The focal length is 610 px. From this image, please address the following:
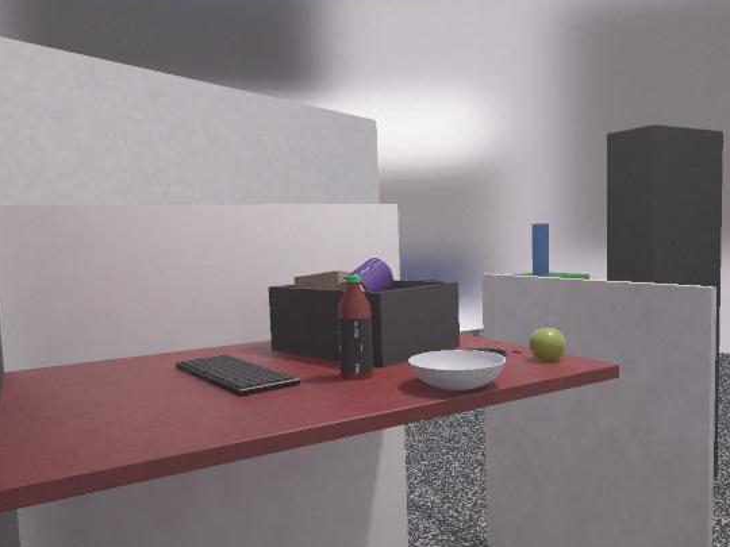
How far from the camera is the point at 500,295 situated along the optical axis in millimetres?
2104

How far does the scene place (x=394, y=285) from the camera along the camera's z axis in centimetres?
170.5

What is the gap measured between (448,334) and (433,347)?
0.07 m

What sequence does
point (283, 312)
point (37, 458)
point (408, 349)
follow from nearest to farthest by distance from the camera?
point (37, 458) → point (408, 349) → point (283, 312)

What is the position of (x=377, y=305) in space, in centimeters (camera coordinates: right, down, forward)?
(2.9, 7.3, 136.0)

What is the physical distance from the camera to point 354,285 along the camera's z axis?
4.151 ft

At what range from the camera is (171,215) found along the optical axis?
68.29 inches

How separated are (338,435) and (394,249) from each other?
1164 mm

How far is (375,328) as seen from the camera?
1371 millimetres

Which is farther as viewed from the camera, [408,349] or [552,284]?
[552,284]

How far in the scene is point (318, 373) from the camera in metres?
1.34

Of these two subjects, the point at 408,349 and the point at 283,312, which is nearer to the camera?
the point at 408,349

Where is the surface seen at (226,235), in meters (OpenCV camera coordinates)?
(-0.405, -0.110, 1.810)

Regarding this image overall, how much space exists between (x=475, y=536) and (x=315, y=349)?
50.12 inches

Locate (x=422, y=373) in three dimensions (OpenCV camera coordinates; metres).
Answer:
(0.107, 0.186, 1.129)

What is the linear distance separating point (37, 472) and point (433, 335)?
0.91 m

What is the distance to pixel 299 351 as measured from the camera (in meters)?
1.56

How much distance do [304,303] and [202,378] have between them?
0.33 m

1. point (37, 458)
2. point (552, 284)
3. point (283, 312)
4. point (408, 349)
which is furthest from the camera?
point (552, 284)

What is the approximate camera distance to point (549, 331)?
53.18 inches

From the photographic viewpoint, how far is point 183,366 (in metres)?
1.41

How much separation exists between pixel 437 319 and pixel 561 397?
635mm
